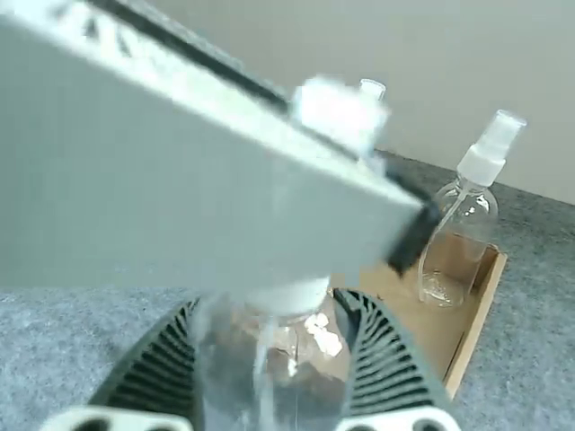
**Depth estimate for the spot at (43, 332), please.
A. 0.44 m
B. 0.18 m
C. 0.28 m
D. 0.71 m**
C.

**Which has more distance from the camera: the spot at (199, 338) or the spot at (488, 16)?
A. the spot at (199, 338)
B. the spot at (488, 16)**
B.

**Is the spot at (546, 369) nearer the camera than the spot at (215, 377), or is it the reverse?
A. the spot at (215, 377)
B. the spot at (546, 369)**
A.

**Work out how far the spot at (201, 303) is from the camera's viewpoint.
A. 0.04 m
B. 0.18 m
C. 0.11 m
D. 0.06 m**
C.

